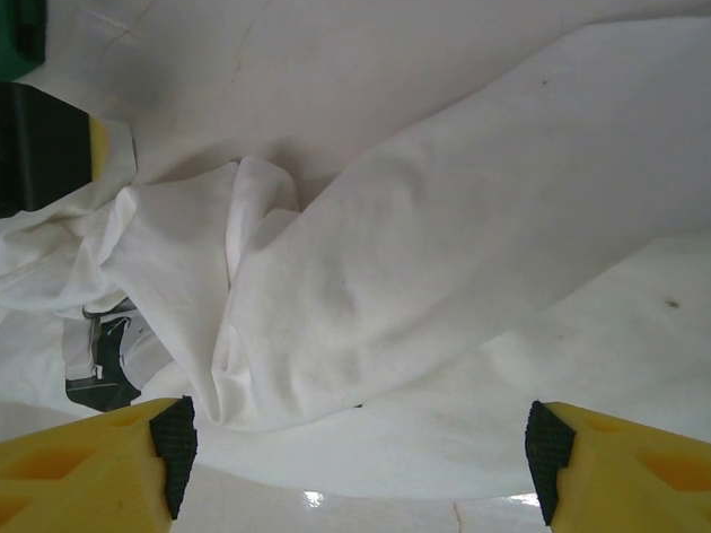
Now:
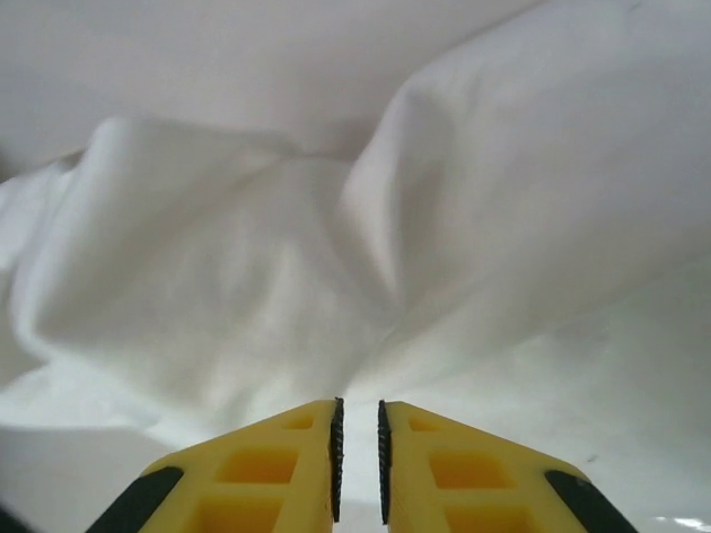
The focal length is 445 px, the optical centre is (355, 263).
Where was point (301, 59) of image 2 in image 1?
[311, 130]
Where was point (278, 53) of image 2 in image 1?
[291, 125]
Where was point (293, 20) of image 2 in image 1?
[303, 99]
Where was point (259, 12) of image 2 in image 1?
[273, 93]
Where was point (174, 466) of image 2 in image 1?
on the gripper
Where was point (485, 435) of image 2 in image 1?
on the gripper
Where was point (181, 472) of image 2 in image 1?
on the gripper
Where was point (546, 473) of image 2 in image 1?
on the gripper
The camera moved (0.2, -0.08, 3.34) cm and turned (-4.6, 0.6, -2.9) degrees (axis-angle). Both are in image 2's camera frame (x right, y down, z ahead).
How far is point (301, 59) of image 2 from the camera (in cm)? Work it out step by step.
In image 1: (311, 130)
Lens distortion: small
Corrected for the turn = (311, 130) rotated by (4.6, -0.6, 2.9) degrees = (313, 88)
Shift in y = 88 − 59 = 29 px
Pixels from centre = 88 − 263 = -175 px
Depth = (focal length × move down − pixels from centre × move ahead) / shift = (445 × (-0.08) − (-175) × 3.34) / 29 = (-35.6 − (-584.5)) / 29 = 548.9 / 29 = 18.9 cm
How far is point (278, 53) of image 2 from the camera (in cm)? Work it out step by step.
In image 1: (291, 125)
Lens distortion: small
Corrected for the turn = (291, 125) rotated by (4.6, -0.6, 2.9) degrees = (293, 81)
Shift in y = 81 − 53 = 28 px
Pixels from centre = 81 − 263 = -182 px
Depth = (focal length × move down − pixels from centre × move ahead) / shift = (445 × (-0.08) − (-182) × 3.34) / 28 = (-35.6 − (-607.88)) / 28 = 572.28 / 28 = 20.4 cm
